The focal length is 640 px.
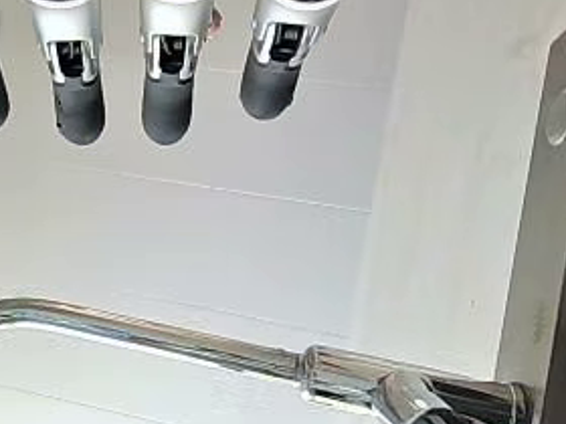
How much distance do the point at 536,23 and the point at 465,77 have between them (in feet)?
0.575

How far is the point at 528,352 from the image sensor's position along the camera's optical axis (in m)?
0.441

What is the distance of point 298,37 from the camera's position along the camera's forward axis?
0.165 meters

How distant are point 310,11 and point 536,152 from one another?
1.246ft

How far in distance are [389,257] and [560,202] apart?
20.50 inches

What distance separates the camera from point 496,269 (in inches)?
22.19

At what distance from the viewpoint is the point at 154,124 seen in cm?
19.5

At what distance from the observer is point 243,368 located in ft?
1.465

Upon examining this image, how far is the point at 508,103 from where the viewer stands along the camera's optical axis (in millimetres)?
603

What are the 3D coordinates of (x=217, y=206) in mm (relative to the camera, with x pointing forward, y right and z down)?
(1235, -126, -10)

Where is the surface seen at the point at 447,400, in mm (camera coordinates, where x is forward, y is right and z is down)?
(429, 96, 116)

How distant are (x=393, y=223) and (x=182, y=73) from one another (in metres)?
0.835

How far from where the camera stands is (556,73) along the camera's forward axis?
0.489 metres

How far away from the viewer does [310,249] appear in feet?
3.968

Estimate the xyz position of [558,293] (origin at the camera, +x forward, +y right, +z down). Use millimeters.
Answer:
(429, 155, 48)

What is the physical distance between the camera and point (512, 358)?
0.459m
